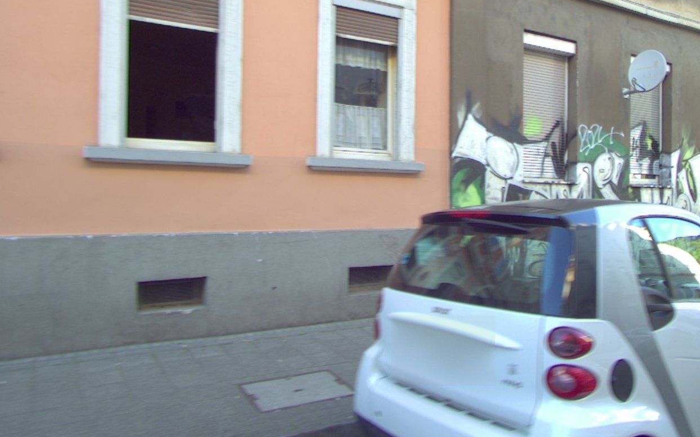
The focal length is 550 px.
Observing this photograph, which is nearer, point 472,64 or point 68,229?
point 68,229

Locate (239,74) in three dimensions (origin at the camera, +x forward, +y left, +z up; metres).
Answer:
(5.77, 1.14, 1.44)

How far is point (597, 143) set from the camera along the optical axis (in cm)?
853

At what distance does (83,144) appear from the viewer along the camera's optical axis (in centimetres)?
504

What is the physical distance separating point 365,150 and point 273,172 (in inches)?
51.5

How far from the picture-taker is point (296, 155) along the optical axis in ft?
20.0

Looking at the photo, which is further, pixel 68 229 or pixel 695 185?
pixel 695 185

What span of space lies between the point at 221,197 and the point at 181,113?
19.2 feet

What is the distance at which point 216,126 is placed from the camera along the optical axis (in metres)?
5.71

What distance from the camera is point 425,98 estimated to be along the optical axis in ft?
22.7

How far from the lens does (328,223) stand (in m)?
6.33

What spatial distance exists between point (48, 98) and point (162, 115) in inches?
232

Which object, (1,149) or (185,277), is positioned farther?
(185,277)

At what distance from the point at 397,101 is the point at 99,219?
3571 millimetres

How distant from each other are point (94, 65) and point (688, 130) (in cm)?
963

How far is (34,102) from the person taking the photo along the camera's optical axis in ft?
16.1

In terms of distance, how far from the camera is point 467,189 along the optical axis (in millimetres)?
7240

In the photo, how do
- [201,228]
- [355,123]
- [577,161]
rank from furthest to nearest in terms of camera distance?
[577,161], [355,123], [201,228]

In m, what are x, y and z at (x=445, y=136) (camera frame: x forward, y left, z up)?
(7.08, -1.24, 1.02)

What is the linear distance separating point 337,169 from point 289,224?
832 mm

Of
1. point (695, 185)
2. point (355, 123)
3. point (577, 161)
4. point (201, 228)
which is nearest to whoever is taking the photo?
point (201, 228)

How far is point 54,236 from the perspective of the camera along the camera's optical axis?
193 inches

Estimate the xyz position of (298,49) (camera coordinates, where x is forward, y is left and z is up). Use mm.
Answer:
(6072, 565, 1794)
